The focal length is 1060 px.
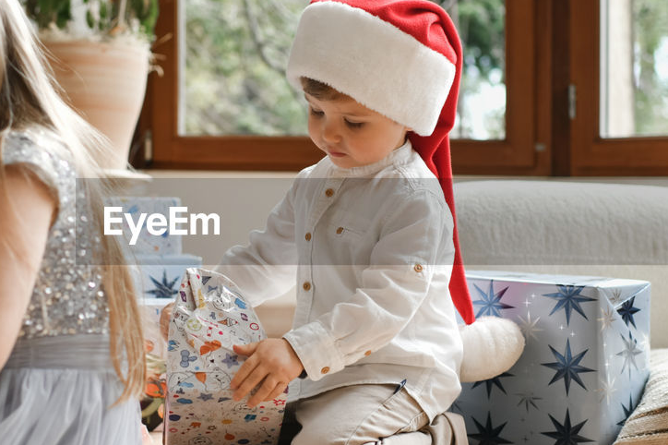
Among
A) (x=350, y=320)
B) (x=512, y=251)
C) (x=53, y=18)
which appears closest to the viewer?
(x=350, y=320)

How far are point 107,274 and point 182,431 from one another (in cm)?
34

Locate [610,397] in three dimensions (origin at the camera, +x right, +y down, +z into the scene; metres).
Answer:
(0.38, 0.24, 1.51)

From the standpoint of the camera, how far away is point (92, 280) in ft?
3.60

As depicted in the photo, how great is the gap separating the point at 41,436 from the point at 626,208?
139 cm

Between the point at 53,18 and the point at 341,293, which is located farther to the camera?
the point at 53,18

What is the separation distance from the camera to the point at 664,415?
1.47 m

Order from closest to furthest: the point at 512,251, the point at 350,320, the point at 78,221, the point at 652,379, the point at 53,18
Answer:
the point at 78,221
the point at 350,320
the point at 652,379
the point at 512,251
the point at 53,18

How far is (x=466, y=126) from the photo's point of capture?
8.78 feet

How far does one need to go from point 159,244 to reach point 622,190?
3.08 ft

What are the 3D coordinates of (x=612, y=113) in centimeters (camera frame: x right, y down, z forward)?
(64, -25, 252)

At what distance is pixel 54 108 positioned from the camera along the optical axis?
3.62 ft

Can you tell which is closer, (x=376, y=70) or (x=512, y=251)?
(x=376, y=70)

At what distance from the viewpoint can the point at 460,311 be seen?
151cm

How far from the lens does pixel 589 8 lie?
251 centimetres

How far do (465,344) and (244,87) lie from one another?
1524 mm

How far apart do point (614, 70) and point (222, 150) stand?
98cm

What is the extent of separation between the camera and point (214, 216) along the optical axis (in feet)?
8.01

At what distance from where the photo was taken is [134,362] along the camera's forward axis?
3.68 feet

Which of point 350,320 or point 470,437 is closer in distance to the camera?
point 350,320

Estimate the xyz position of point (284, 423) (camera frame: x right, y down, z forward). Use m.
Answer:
(-0.07, 0.28, 1.50)

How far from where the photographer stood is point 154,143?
2.79 meters

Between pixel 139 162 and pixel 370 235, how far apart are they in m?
1.49
